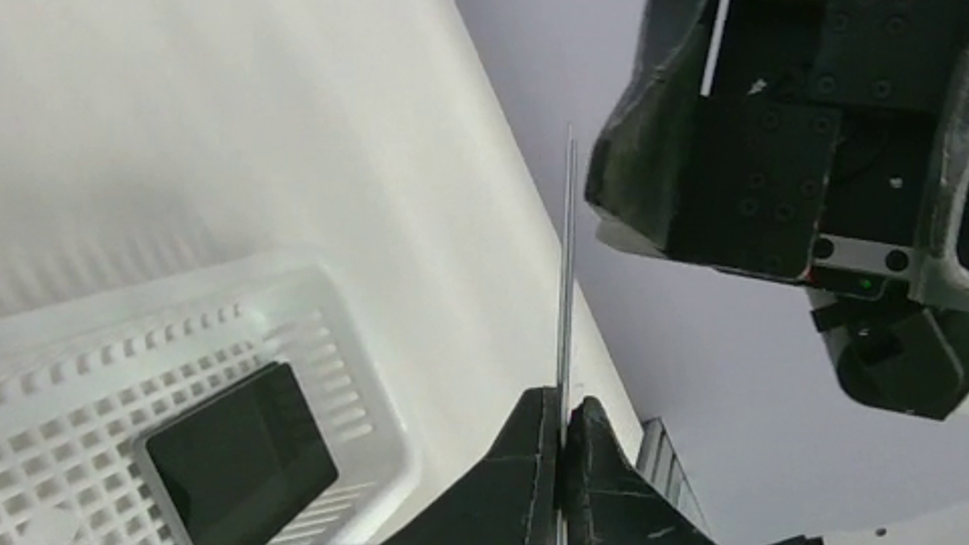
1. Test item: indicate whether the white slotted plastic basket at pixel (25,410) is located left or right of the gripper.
left
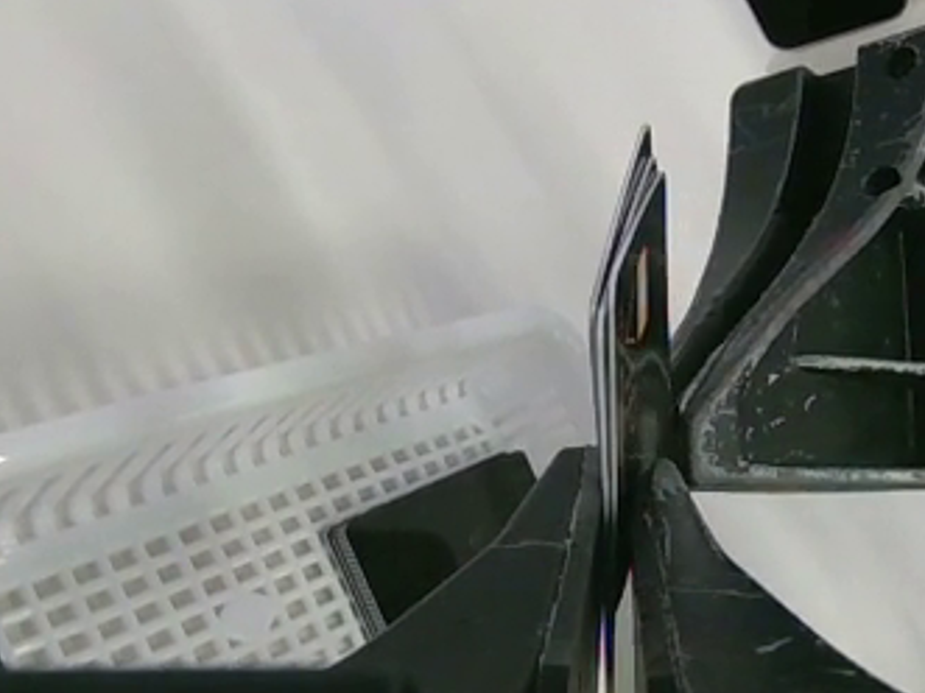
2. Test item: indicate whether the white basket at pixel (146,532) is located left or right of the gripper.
left
